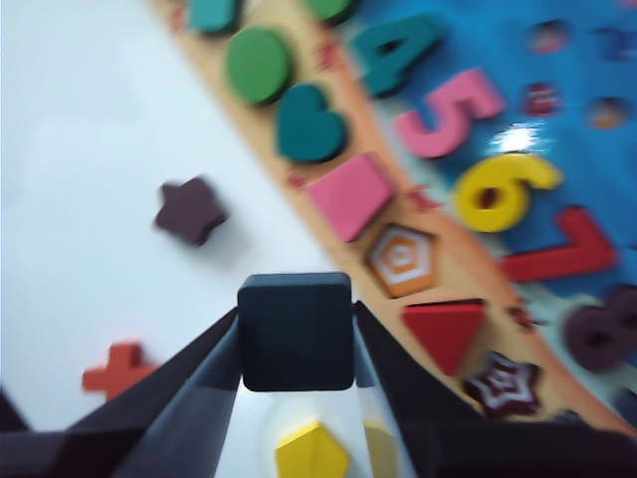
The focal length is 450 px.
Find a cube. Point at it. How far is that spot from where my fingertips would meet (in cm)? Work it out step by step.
Where the fingertips would meet: at (297, 318), depth: about 13.7 cm
Cube: at (295, 332), depth: about 12.7 cm
Forward = object depth - fingertip depth = 12.7 - 13.7 = -1.0 cm
Right of the fingertips: about 0.0 cm
Down from the fingertips: about 0.2 cm
Total distance = sqrt(forward^2 + right^2 + down^2) = sqrt((-1.0)^2 + 0.0^2 + 0.2^2) = 1.0 cm
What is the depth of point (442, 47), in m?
0.19
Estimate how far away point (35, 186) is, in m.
0.24
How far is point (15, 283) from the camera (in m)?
0.24
